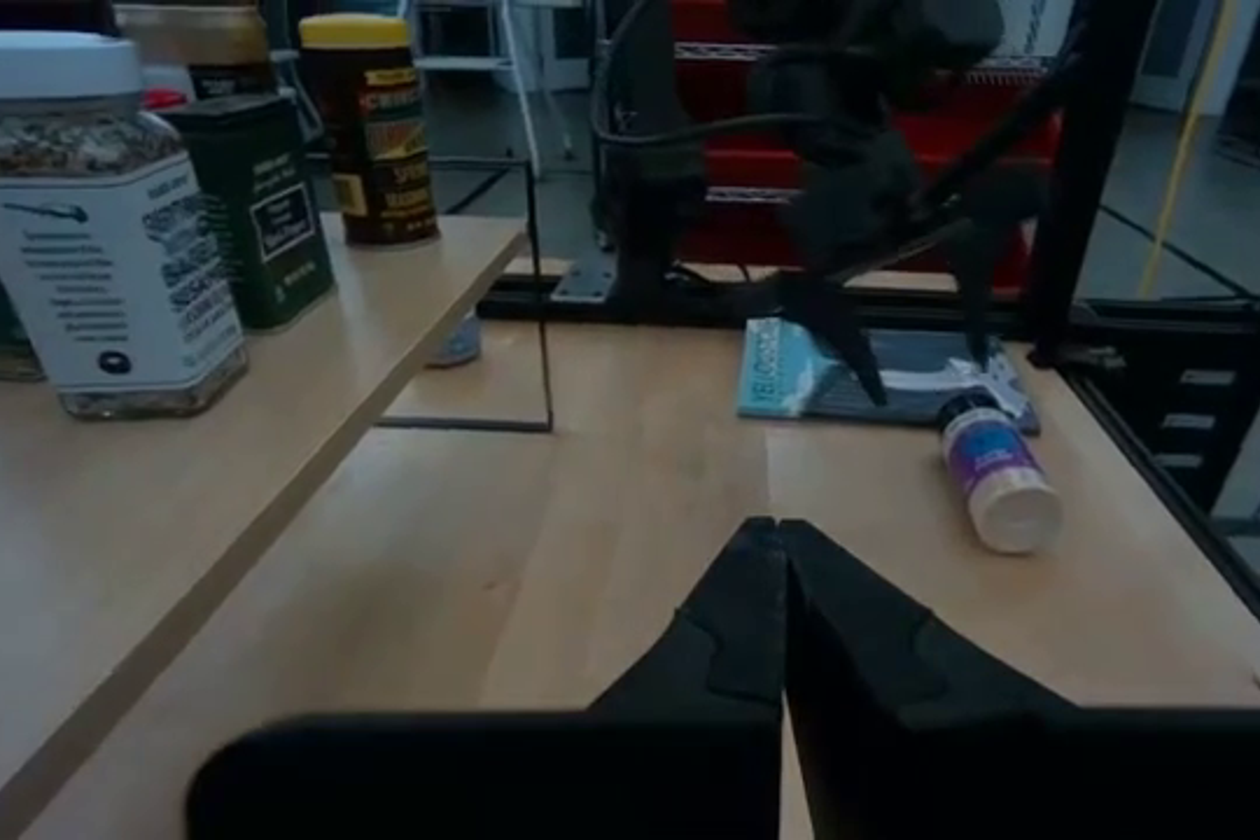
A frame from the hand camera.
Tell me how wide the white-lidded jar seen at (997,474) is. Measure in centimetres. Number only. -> 4.3
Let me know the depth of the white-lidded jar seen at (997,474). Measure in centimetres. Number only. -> 41.5
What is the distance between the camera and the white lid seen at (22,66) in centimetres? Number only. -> 18.8
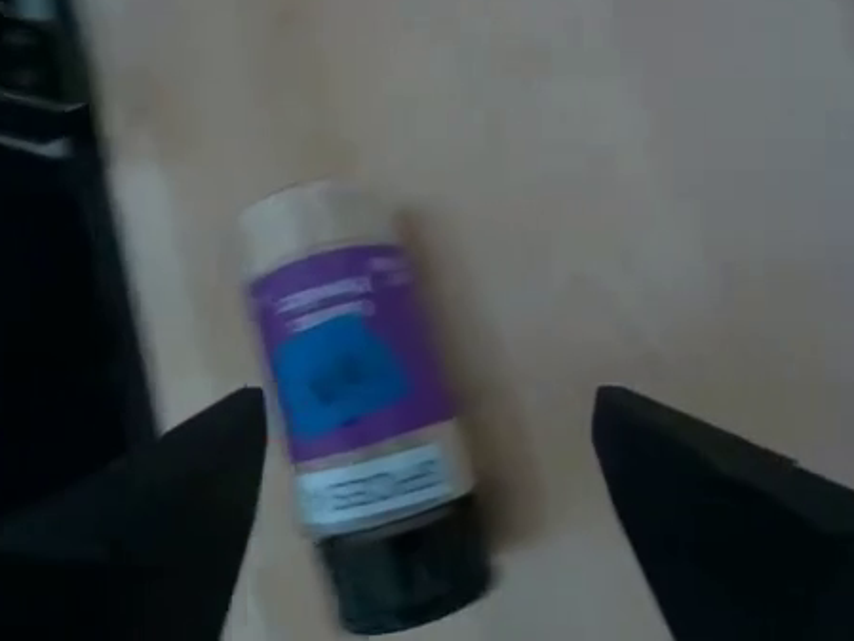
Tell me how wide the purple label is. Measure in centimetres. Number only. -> 4.2
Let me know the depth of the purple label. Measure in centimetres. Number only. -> 15.2
